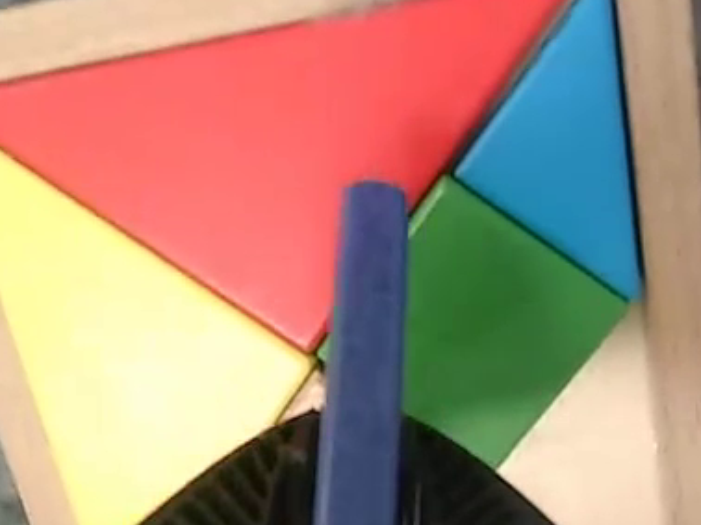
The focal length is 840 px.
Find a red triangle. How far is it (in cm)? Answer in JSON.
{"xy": [217, 149], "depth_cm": 12.9}
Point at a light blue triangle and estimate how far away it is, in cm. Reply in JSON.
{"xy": [548, 158], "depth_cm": 12.4}
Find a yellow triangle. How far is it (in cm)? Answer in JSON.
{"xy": [152, 379], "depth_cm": 14.3}
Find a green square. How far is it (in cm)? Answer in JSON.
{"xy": [507, 316], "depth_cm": 13.1}
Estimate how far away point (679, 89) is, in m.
0.12
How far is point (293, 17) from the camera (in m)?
0.12
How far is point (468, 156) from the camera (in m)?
0.12
